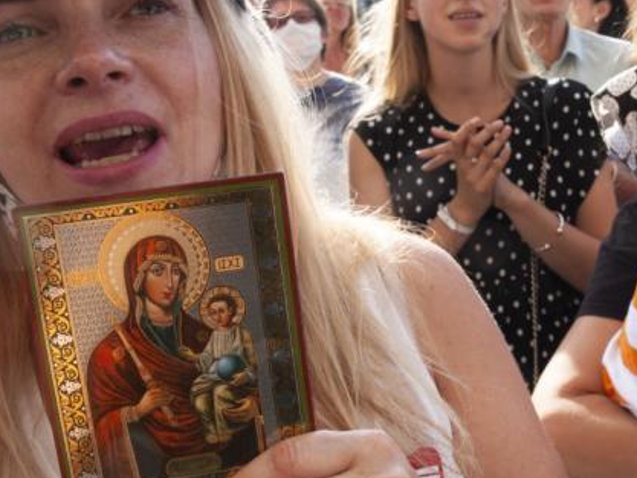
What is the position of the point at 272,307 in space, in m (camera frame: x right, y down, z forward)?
(-0.05, 0.08, 1.20)

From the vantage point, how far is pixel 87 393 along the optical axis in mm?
1190

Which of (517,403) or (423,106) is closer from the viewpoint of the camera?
(517,403)

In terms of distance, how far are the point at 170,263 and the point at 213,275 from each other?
5cm

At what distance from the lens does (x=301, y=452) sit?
1160 mm

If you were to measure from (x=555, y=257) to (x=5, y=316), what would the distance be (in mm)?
2124

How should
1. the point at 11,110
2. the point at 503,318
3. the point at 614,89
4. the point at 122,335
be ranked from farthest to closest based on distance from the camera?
the point at 503,318 → the point at 614,89 → the point at 11,110 → the point at 122,335

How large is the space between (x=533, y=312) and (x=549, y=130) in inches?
26.2

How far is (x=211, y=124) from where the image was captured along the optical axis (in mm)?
1566

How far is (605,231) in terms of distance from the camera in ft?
11.3

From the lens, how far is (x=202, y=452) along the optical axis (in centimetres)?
119

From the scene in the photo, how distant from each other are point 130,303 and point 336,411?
1.42 feet

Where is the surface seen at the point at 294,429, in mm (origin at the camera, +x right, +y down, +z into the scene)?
(-28, 230, 1200)

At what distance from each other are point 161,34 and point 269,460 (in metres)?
0.69

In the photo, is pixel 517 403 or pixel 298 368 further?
pixel 517 403

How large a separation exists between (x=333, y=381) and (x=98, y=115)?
1.68 feet

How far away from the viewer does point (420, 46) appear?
386 cm

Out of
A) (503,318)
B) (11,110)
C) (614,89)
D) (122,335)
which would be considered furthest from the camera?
(503,318)

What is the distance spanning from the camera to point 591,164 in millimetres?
3473

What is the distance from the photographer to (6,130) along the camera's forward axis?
4.90 feet

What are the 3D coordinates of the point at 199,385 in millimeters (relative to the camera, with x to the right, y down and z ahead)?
(-139, 173, 1190)

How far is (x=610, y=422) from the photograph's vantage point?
2.10 m

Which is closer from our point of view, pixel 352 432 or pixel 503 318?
pixel 352 432
